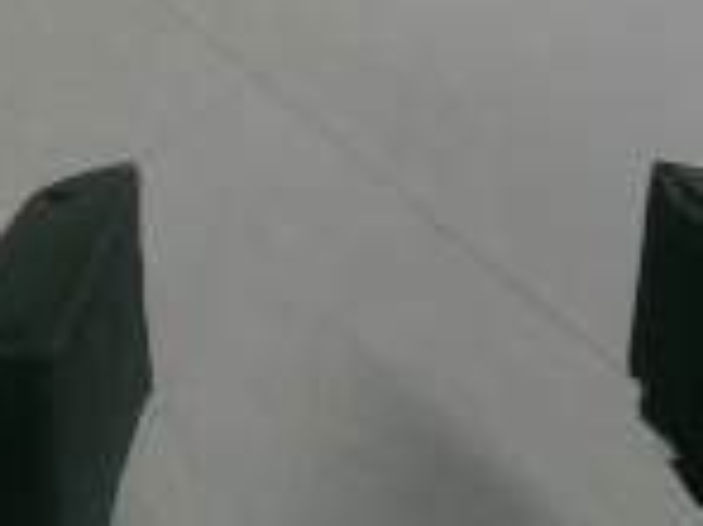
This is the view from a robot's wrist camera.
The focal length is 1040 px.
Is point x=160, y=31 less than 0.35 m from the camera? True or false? true
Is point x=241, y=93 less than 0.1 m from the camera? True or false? false
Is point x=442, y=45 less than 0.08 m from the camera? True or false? false
